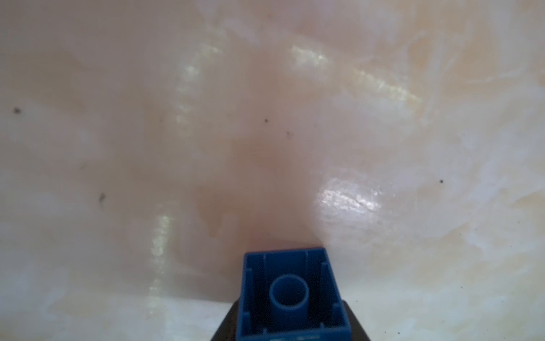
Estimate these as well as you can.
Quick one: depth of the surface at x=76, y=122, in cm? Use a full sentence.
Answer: The estimated depth of the surface at x=76, y=122 from the camera is 7.2 cm.
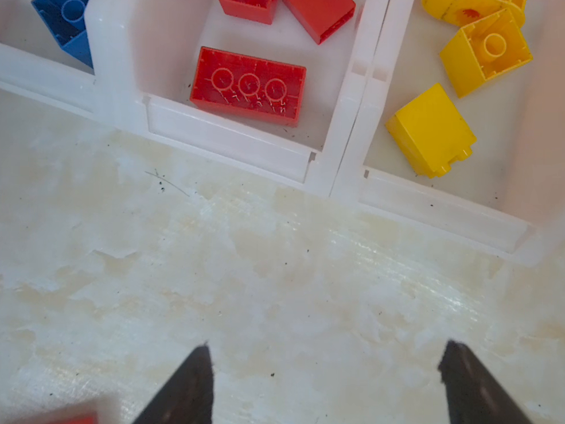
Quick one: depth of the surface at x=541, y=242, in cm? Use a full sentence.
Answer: The estimated depth of the surface at x=541, y=242 from the camera is 19.3 cm.
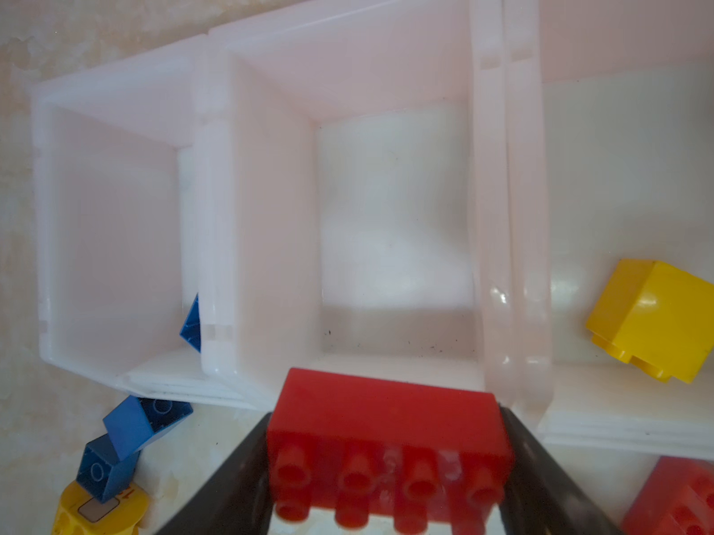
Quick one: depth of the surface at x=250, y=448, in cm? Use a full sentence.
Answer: The estimated depth of the surface at x=250, y=448 from the camera is 7.4 cm.
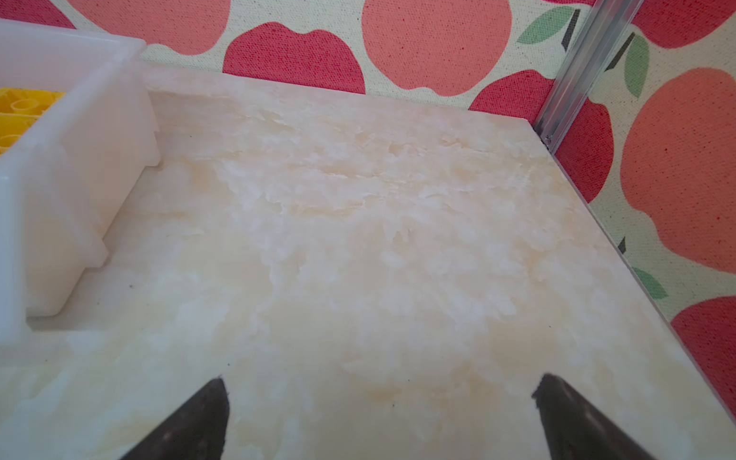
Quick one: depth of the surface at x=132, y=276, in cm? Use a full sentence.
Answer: The estimated depth of the surface at x=132, y=276 from the camera is 19.7 cm.
